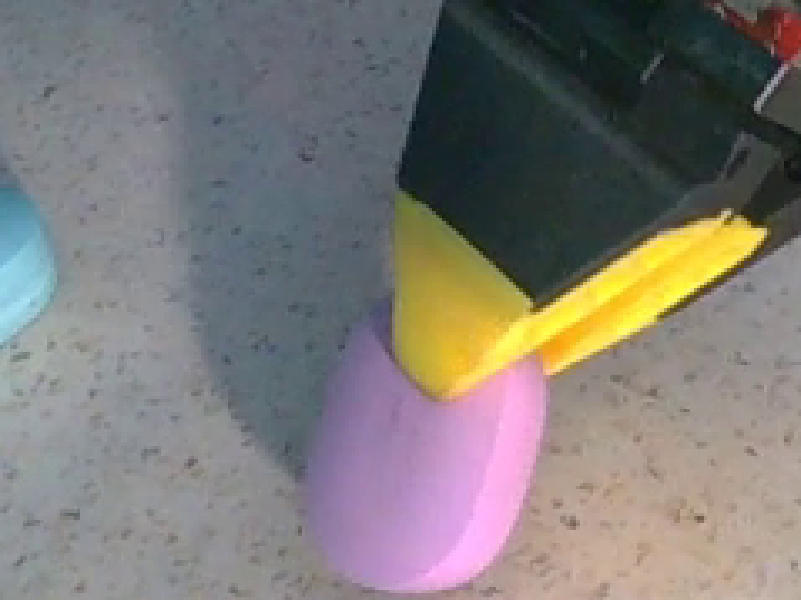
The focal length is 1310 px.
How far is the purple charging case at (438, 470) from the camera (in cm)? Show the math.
Physical size ≈ 4.2 cm
Endpoints: (320, 438), (527, 495)
Apparent size = sqrt((527 - 320)^2 + (495 - 438)^2) = 215 px
Distance from the camera = focal length * physical size / apparent size = 1310 * 4.2 / 215 = 25.6 cm
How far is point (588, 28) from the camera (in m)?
0.21
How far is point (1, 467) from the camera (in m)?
0.30
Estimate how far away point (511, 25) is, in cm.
22.2
